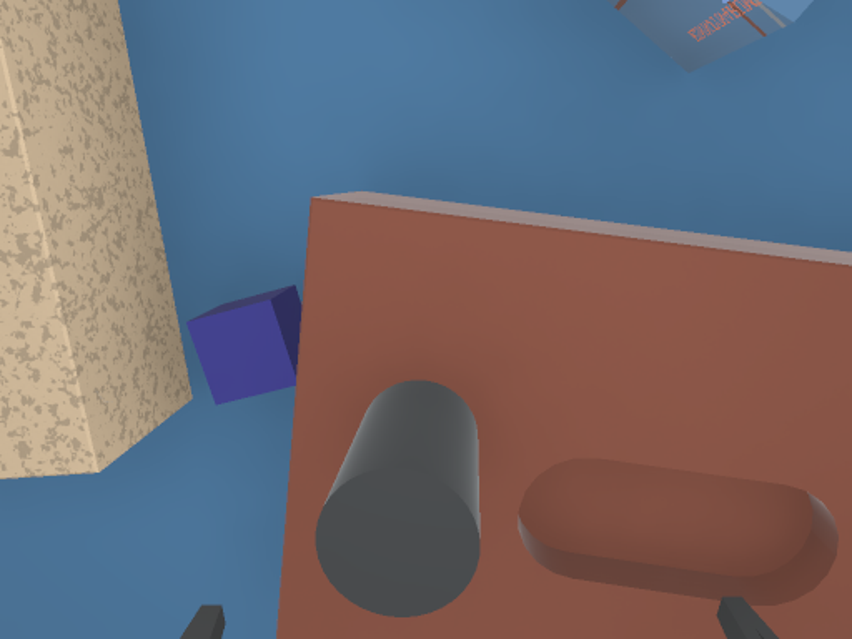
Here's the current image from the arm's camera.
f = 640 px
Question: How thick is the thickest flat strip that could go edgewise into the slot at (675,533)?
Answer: 1.0 inches

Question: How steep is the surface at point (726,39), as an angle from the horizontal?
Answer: 90°

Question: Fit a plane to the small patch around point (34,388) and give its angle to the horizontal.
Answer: 0°

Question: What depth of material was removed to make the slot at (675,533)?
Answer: 0.3 inches

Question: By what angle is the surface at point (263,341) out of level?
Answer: 0°

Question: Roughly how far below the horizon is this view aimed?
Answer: 77°

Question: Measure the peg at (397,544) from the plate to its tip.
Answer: 1.4 inches

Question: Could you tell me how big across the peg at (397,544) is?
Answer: 0.8 inches

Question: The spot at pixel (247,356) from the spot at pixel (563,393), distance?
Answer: 2.9 inches

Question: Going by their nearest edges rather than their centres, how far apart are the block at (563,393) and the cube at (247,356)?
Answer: 0.3 inches

